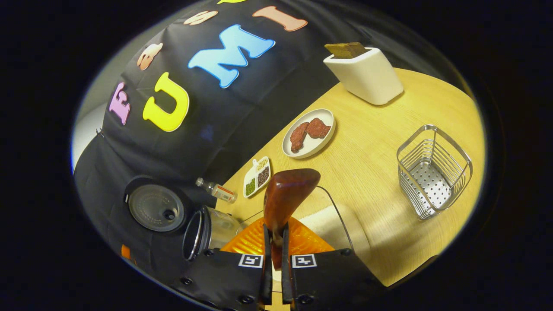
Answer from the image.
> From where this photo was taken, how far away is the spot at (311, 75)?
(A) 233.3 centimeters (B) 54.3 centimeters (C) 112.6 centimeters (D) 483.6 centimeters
B
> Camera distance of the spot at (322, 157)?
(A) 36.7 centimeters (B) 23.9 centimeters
A
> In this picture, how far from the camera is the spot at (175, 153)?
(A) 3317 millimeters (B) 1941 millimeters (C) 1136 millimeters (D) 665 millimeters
D
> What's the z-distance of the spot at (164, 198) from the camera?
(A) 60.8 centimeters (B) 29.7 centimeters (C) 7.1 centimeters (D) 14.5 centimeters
B
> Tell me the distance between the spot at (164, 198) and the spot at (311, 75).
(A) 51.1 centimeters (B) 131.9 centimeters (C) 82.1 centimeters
C
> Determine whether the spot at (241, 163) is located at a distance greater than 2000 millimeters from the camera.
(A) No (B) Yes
A
